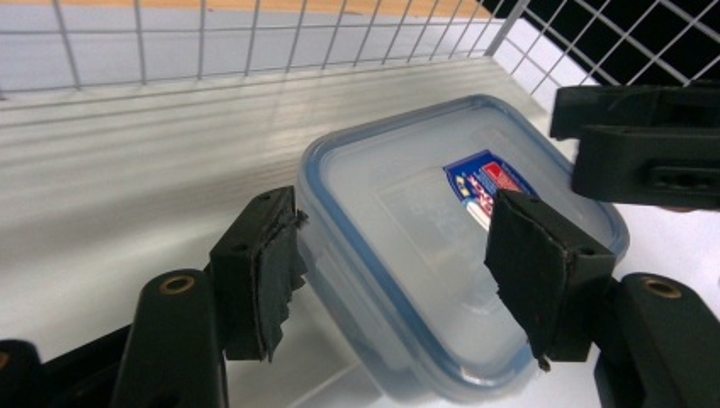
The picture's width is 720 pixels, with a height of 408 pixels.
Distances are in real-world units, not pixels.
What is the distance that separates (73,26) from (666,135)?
257 mm

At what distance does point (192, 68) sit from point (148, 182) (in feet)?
0.25

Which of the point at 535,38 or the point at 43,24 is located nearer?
the point at 43,24

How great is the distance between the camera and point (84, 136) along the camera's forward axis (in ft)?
0.48

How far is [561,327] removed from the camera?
0.07 metres

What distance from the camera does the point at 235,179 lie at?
162 millimetres

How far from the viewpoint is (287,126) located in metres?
0.19

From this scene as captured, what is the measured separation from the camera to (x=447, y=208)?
105 mm

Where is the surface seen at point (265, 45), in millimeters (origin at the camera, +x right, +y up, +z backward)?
(-58, 97, -224)

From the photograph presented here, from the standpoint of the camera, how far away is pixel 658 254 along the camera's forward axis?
0.27 m

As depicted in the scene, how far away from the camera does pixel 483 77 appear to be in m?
0.30

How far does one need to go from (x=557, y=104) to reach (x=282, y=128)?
13.2cm

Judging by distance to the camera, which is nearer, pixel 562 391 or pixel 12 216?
pixel 12 216

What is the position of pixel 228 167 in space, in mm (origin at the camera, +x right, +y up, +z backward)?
(-59, 16, -164)

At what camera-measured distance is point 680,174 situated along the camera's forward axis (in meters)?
0.11

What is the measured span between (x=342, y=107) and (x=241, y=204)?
9.1cm

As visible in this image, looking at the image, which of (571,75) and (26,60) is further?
(571,75)
